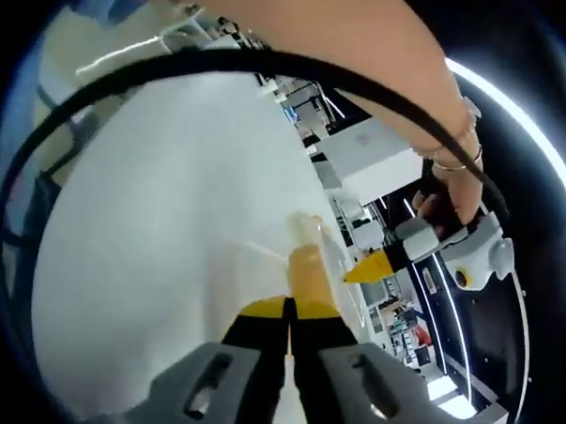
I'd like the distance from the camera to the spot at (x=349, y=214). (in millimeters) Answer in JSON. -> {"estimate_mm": 2793}
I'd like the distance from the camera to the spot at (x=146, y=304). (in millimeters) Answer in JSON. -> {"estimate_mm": 86}
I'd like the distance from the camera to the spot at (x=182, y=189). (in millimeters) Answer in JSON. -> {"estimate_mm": 158}
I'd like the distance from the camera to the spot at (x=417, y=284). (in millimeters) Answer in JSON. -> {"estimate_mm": 5044}
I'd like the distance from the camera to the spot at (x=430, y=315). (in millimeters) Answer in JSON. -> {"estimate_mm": 4040}
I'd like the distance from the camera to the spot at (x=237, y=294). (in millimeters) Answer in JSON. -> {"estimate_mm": 165}
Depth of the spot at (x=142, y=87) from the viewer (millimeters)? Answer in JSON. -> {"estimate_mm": 136}
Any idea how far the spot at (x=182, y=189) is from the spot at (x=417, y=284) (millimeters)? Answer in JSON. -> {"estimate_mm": 7030}
